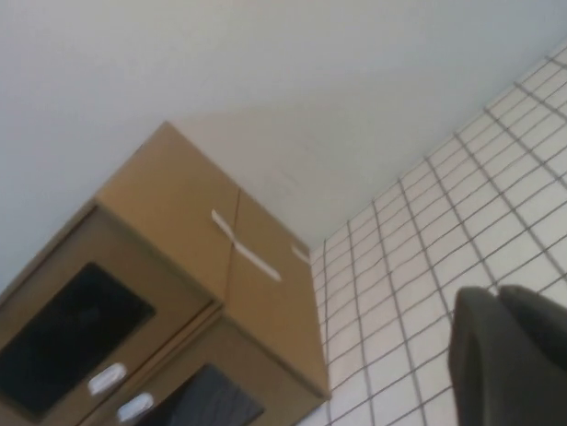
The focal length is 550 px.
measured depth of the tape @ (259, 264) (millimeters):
607
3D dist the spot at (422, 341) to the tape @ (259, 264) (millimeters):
203
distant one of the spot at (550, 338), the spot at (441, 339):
spot at (441, 339)
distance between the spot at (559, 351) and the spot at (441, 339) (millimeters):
389
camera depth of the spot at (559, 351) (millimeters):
90
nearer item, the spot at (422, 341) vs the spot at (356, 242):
spot at (422, 341)
